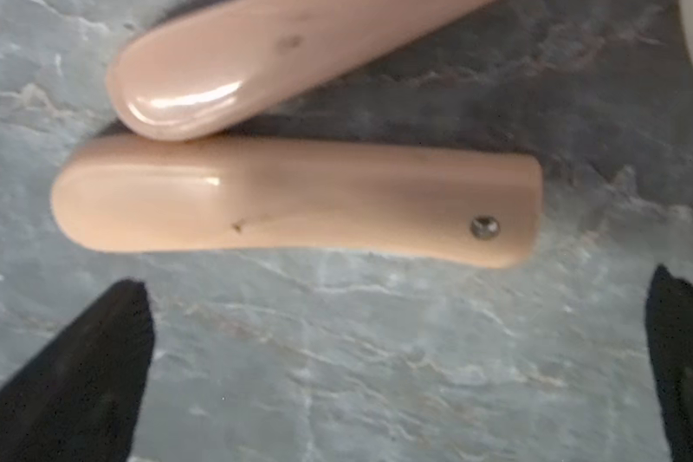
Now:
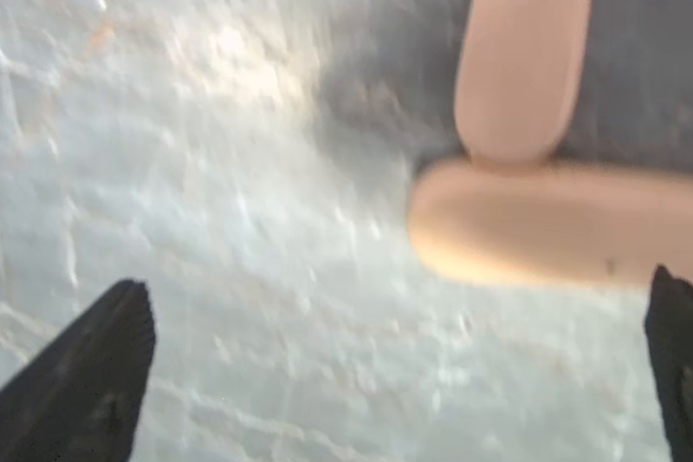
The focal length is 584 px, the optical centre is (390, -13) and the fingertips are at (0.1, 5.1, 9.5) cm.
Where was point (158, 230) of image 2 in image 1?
out of view
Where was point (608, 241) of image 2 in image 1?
[241, 206]
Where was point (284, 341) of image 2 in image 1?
out of view
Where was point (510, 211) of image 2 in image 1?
[149, 187]
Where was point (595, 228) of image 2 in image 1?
[229, 195]
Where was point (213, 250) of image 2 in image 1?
out of view
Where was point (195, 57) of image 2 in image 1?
out of view
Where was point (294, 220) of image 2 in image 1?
out of view
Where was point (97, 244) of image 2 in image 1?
out of view
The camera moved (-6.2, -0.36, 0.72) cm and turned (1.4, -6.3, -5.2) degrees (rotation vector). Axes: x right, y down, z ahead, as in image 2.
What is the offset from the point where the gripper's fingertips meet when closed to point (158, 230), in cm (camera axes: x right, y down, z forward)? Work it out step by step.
Same point in image 1: out of view, so can't triangulate
Depth by eye ≈ 14.2 cm
Right of the camera ≈ -5.6 cm
Down from the camera ≈ 5.5 cm
Offset = (right, down, depth) − fingertips = (-5.6, 5.5, 14.2) − (0.1, 5.1, 9.5) = (-5.7, 0.4, 4.7) cm
Between the fingers? no
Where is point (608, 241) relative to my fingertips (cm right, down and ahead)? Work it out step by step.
Same point in image 1: (241, 206)
Lens distortion: small
Corrected for the turn = (241, 206) rotated by (-1.4, 6.3, 5.2) degrees = (287, 206)
Shift in x = 287 − 608 = -321 px
Pixels from centre = 287 − 390 = -103 px
Depth = (focal length × move right − pixels from centre × move ahead) ÷ shift = (584 × (-6.2) − (-103) × 0.72) ÷ (-321) = (-3620.8 − (-74.16)) ÷ (-321) = -3546.64 ÷ (-321) = 11.0 cm
Right of the camera ≈ 4.2 cm
Down from the camera ≈ 4.5 cm
Offset = (right, down, depth) − fingertips = (4.2, 4.5, 11.0) − (0.1, 5.1, 9.5) = (4.1, -0.6, 1.5) cm
Between the fingers? no
